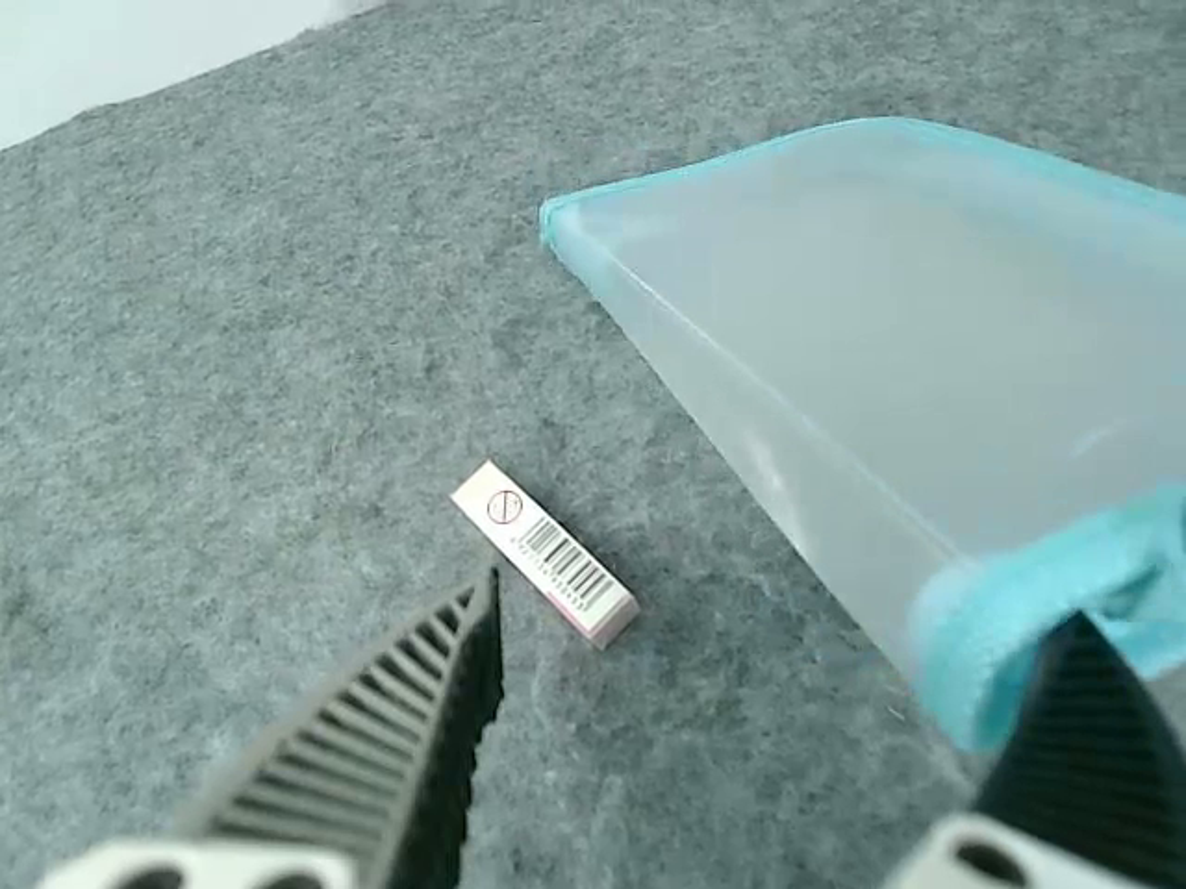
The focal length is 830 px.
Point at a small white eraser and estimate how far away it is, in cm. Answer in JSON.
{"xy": [549, 554], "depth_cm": 23.1}
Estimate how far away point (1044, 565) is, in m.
0.120
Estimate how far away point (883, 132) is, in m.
0.307
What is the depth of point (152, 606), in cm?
26.2
